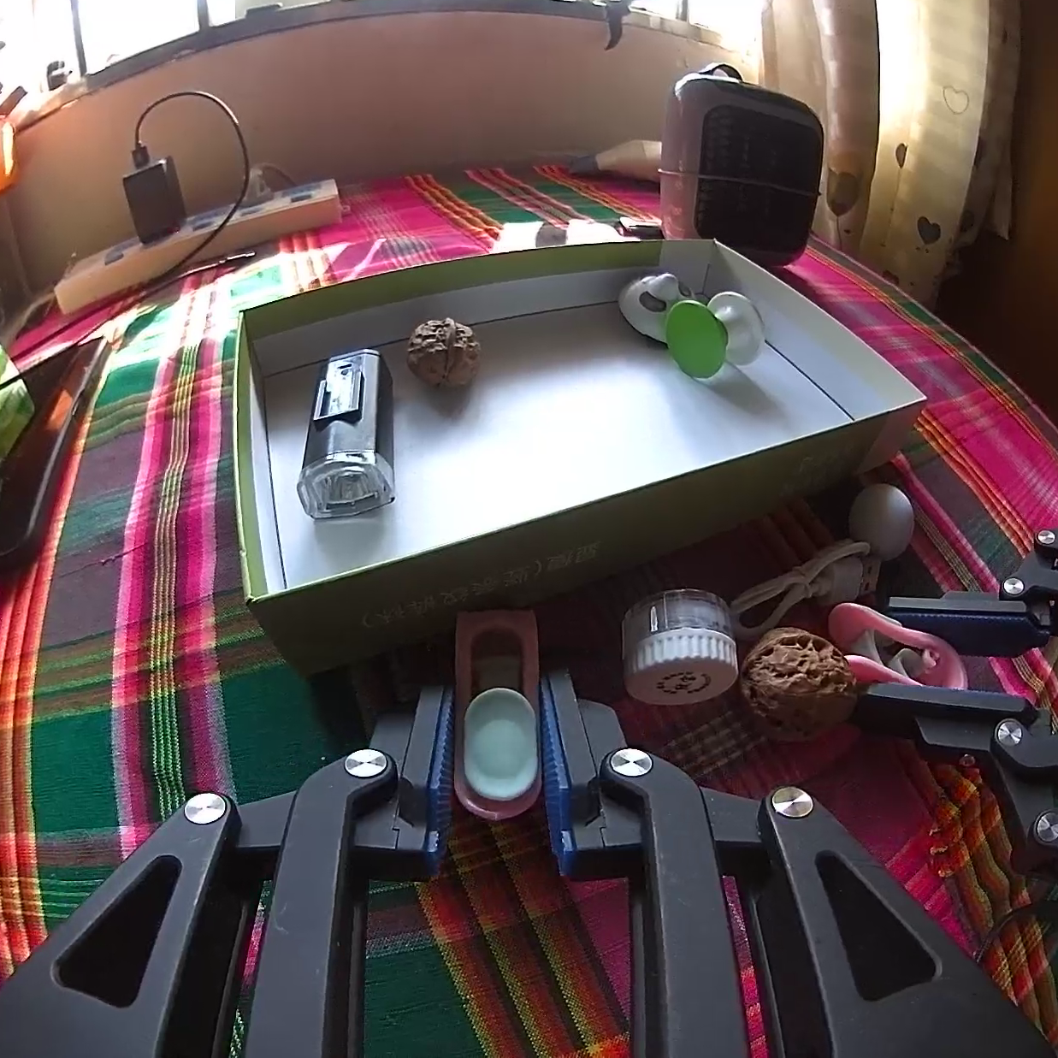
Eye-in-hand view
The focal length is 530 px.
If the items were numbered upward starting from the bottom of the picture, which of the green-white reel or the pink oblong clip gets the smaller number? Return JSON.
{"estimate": "the pink oblong clip"}
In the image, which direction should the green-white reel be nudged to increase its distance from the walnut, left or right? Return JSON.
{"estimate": "right"}
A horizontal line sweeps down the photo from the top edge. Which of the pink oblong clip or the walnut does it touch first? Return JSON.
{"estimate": "the walnut"}
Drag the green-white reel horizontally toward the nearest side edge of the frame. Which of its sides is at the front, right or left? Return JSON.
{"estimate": "right"}
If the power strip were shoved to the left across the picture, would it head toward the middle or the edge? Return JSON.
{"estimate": "the edge"}
